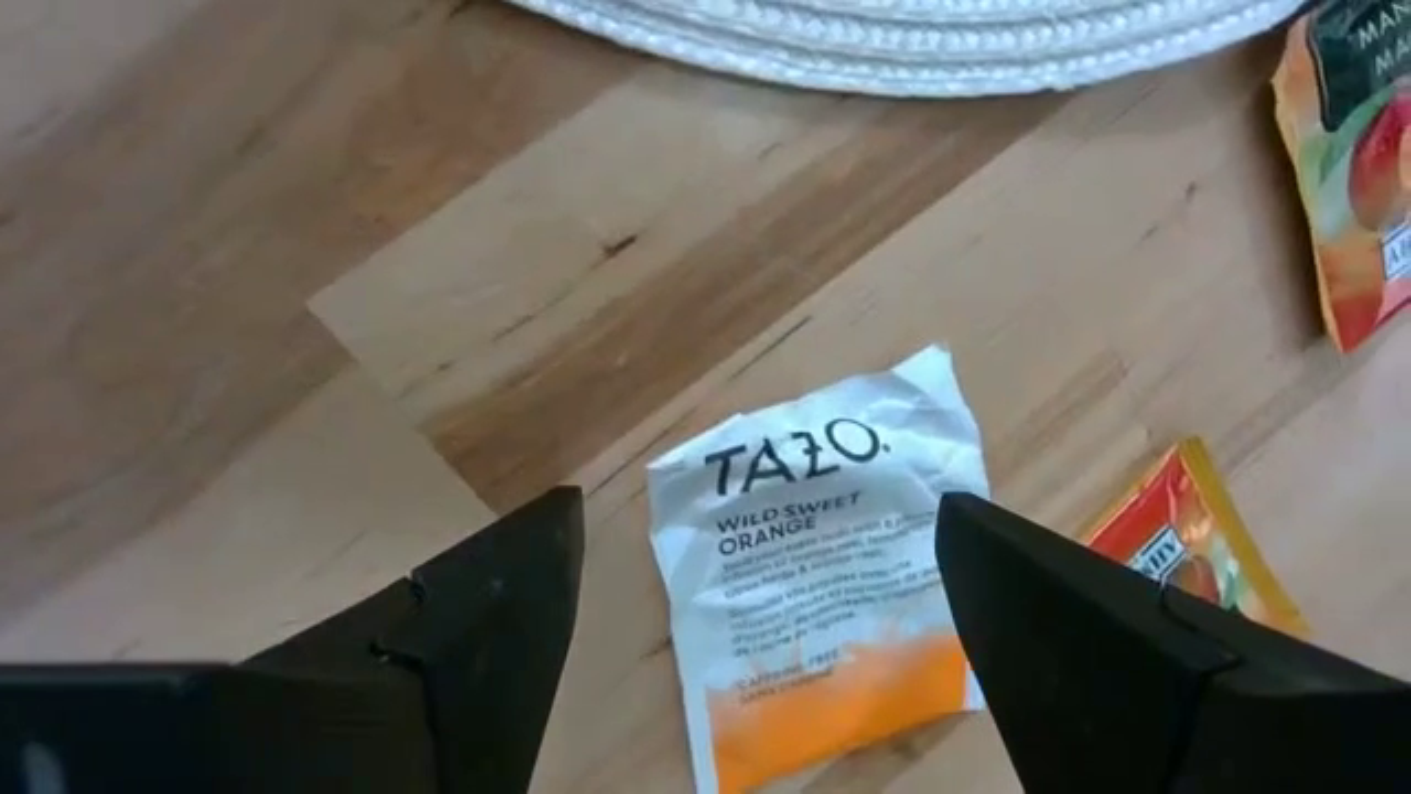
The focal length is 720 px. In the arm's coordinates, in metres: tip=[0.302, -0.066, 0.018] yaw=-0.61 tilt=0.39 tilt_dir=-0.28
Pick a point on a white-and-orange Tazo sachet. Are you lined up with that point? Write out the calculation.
White-and-orange Tazo sachet: at (827, 581)
Spot straight below the gripper: (741, 497)
Gap right in the picture ~ 0.017 m
Gap up in the picture ~ -0.019 m
Picture right, in the arm's axes = (cos(yaw), sin(yaw)) = (cos(-0.61), sin(-0.61)) = (0.820, -0.573)
Picture up, in the arm's axes = (-sin(yaw), cos(yaw)) = (0.573, 0.820)
Move = gap right * picture right + gap up * picture up = 0.017 * (0.820, -0.573) + (-0.019) * (0.573, 0.820) = (0.003, -0.025) m
Target = tip + move = (0.302, -0.066) + (0.003, -0.025) = (0.305, -0.091) m
Length of the move = sqrt(0.003**2 + (-0.025)**2) = 0.025 m
Lined up (within 0.02 m)? 0.025 >= 0.02, so no
